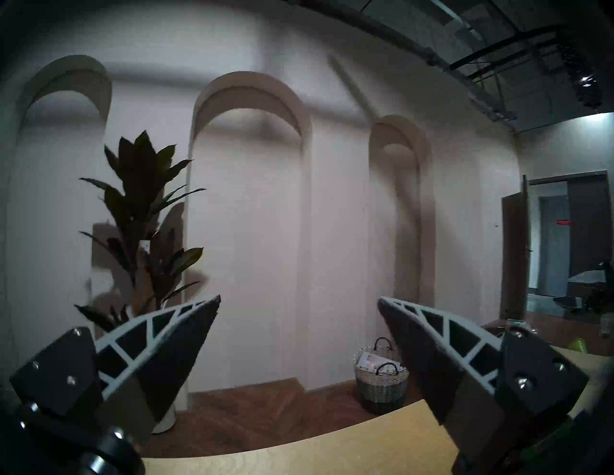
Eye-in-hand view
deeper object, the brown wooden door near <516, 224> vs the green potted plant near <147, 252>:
the brown wooden door
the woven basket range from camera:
48.8 inches
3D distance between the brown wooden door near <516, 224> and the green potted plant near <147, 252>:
171.3 inches
